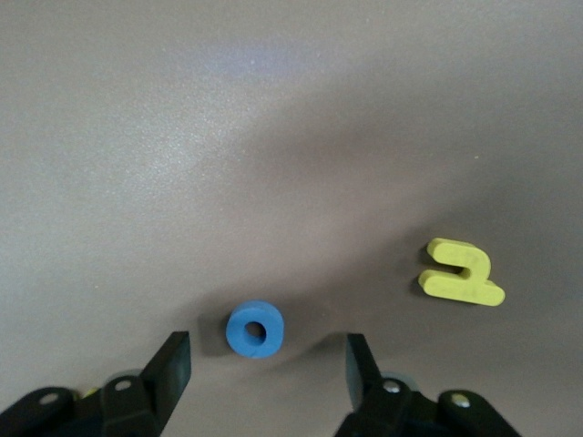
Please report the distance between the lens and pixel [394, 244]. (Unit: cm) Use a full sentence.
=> The distance between the lens and pixel [394, 244] is 14.9 cm.
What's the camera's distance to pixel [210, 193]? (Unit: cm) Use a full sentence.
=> Pixel [210, 193] lies at roughly 14.9 cm from the camera.
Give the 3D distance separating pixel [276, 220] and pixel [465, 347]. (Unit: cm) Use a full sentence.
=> The direct distance between pixel [276, 220] and pixel [465, 347] works out to 10.3 cm.
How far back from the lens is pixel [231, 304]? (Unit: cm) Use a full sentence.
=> Pixel [231, 304] lies at roughly 15.9 cm from the camera.
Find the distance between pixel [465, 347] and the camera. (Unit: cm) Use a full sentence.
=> The z-distance from the camera to pixel [465, 347] is 15.8 cm.
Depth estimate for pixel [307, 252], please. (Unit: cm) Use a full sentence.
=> The distance between the lens and pixel [307, 252] is 15.2 cm.
